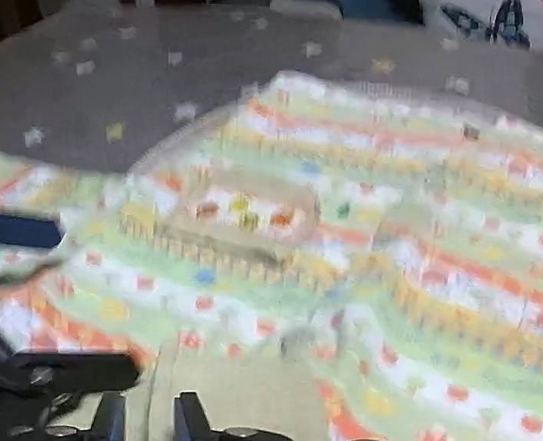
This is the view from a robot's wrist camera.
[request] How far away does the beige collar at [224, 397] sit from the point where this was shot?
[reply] 20.7cm
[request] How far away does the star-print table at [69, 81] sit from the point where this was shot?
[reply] 55.5cm
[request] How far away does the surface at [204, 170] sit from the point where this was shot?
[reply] 37.7cm
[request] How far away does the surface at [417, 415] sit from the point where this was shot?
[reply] 21.4cm
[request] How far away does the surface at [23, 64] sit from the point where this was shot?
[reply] 63.2cm
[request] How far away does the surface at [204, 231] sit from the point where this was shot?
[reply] 32.4cm
